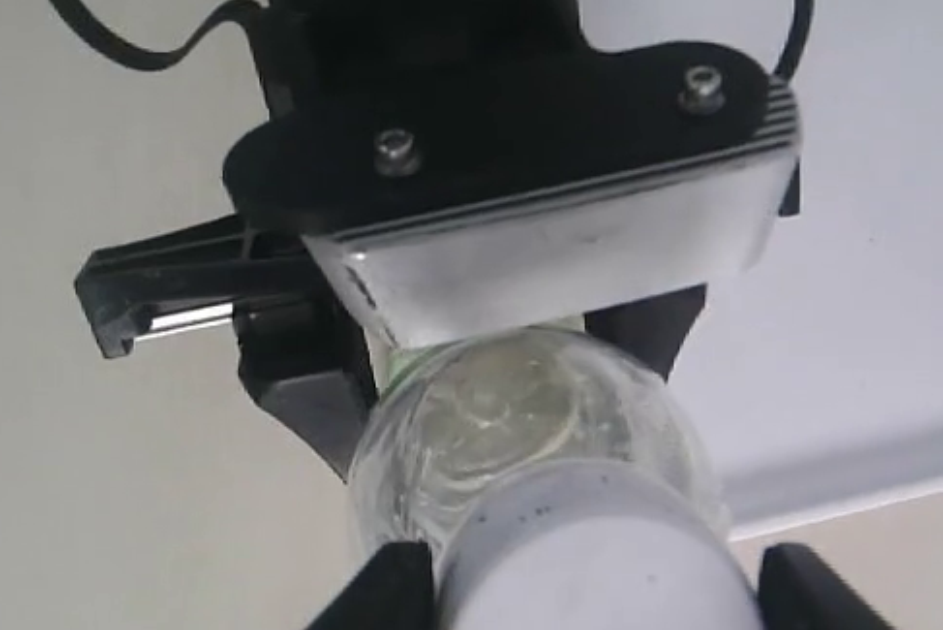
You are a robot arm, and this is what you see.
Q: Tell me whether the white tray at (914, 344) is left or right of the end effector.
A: right
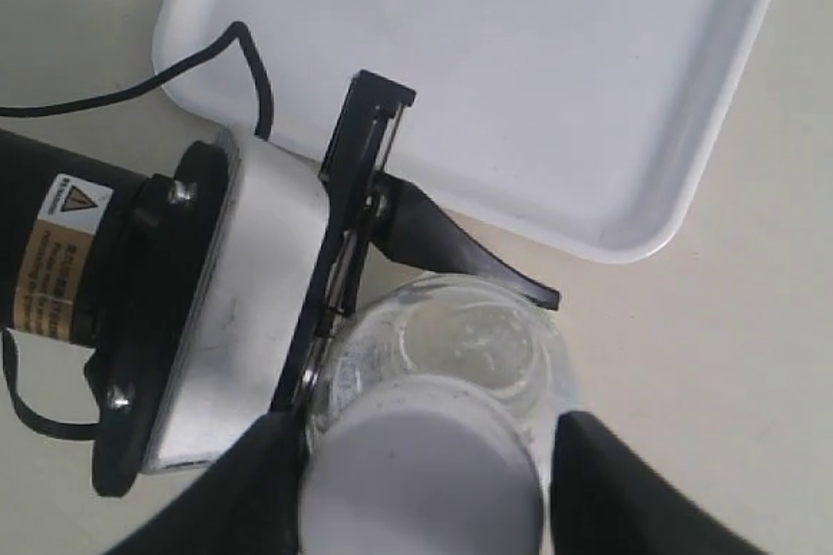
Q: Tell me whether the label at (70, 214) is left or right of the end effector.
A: left
